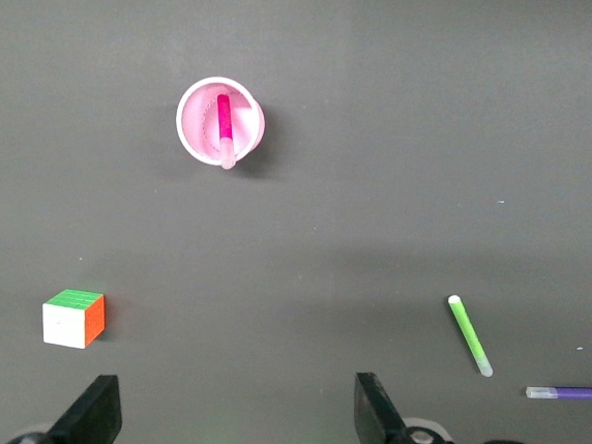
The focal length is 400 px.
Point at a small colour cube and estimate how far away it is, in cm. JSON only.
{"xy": [72, 316], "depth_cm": 55.2}
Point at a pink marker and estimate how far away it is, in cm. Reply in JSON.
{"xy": [223, 99], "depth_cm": 47.3}
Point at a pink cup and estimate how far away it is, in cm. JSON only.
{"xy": [197, 122], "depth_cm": 48.5}
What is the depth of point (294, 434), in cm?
63.7
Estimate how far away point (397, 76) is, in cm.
48.5
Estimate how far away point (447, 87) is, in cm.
48.2
